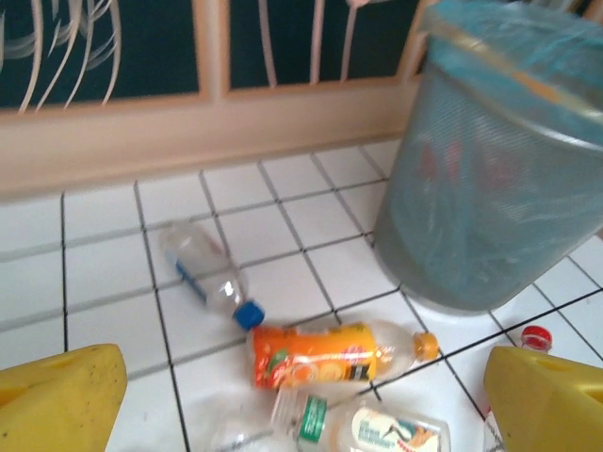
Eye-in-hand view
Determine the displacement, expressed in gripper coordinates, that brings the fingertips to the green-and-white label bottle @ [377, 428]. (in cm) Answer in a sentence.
Using the gripper's own axes, the move from the fingertips to the green-and-white label bottle @ [377, 428] is 6.7 centimetres right, 23.4 centimetres down and 14.7 centimetres forward.
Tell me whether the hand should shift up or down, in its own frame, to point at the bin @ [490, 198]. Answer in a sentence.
In the tool frame, the vertical direction toward the bin @ [490, 198] is down.
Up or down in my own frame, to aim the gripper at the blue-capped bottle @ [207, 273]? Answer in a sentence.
In the end effector's frame, pointing straight at the blue-capped bottle @ [207, 273] requires the gripper to move down.
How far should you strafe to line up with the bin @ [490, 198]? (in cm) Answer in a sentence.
Measured left/right from the fingertips, the bin @ [490, 198] sits 17.1 centimetres right.
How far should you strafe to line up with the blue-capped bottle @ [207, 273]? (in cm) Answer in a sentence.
Measured left/right from the fingertips, the blue-capped bottle @ [207, 273] sits 11.1 centimetres left.
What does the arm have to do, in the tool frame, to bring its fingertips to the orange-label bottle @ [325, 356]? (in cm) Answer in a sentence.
The TCP reaches the orange-label bottle @ [325, 356] after a tool-frame translation of 2.3 centimetres right, 20.4 centimetres down and 20.3 centimetres forward.
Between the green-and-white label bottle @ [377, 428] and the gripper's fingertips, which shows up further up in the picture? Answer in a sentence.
In the picture, the gripper's fingertips appear further up.
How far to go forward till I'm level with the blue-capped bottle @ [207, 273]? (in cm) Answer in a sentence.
The approach depth from the fingertips to the blue-capped bottle @ [207, 273] is about 29.8 centimetres.
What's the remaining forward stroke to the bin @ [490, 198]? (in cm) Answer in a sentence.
To be level with the bin @ [490, 198], the gripper must still advance 24.7 centimetres.
